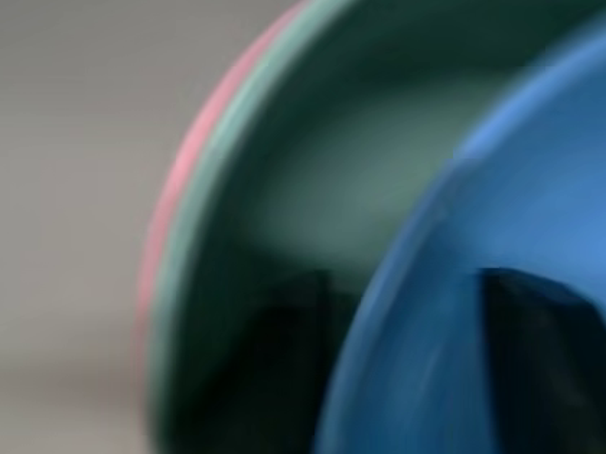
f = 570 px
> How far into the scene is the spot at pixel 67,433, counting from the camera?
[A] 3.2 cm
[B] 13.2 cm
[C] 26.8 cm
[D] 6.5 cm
B
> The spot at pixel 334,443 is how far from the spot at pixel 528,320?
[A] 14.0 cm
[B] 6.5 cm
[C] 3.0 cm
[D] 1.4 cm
C
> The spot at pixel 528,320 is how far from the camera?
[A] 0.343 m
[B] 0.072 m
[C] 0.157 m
B
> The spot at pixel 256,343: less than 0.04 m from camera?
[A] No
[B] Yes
A
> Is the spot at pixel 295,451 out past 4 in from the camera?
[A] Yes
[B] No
B
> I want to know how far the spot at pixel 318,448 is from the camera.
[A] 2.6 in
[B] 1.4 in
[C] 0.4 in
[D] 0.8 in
A
